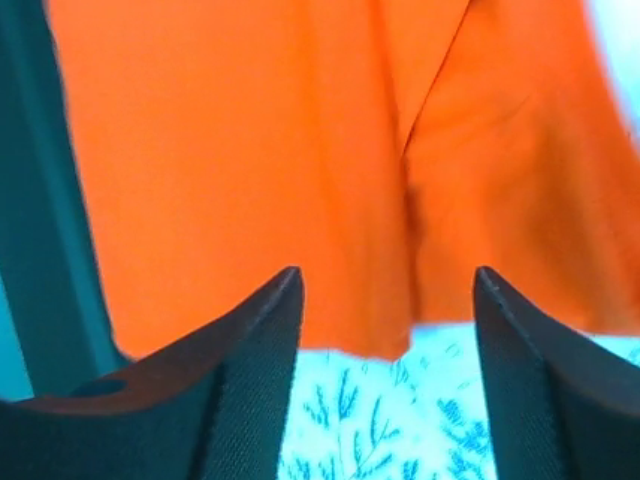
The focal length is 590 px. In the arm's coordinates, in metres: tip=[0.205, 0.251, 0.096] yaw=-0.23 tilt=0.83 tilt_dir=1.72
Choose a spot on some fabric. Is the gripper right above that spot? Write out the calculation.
Fabric: at (329, 63)
Going straight down, the gripper lands at: (471, 229)
Offset right in the image ~ -0.053 m
Offset up in the image ~ 0.063 m
Image right, in the arm's axes = (cos(yaw), sin(yaw)) = (cos(-0.23), sin(-0.23)) = (0.974, -0.228)
Image up, in the arm's axes = (-sin(yaw), cos(yaw)) = (0.228, 0.974)
Move = offset right * image right + offset up * image up = -0.053 * (0.974, -0.228) + 0.063 * (0.228, 0.974) = (-0.037, 0.073) m
Goal = tip + move = (0.205, 0.251) + (-0.037, 0.073) = (0.168, 0.324) m
Distance to move = sqrt((-0.037)**2 + 0.073**2) = 0.082 m
Lined up (within 0.02 m)? 0.082 >= 0.02, so no
